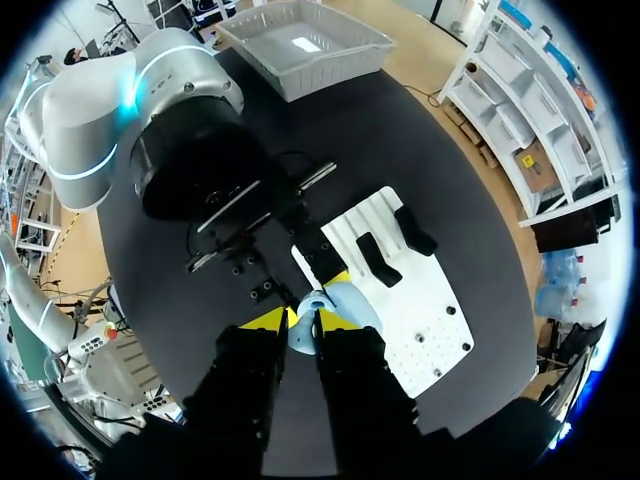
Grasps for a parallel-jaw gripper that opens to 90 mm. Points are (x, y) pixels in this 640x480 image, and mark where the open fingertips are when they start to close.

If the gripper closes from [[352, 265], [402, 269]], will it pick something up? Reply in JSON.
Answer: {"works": true}

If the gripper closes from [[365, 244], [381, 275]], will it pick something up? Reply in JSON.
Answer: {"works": false, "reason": "too_narrow"}

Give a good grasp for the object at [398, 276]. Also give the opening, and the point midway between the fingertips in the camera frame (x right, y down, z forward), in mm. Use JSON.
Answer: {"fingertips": [[359, 270], [387, 250]], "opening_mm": 42, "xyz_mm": [78, 32, 243]}

